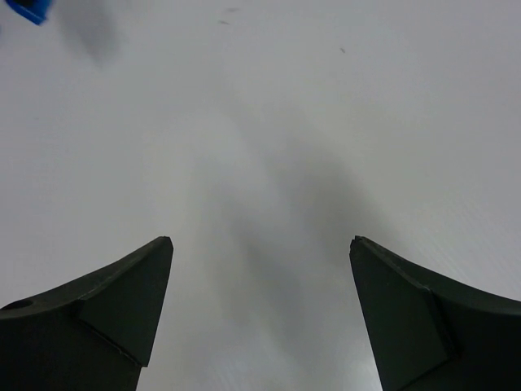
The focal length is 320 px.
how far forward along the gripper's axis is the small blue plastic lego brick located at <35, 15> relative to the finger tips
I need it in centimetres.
23.1 centimetres.
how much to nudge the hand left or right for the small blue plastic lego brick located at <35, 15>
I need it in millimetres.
202 millimetres to the left.
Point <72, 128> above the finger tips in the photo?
Yes.
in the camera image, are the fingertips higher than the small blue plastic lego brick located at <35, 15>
No.
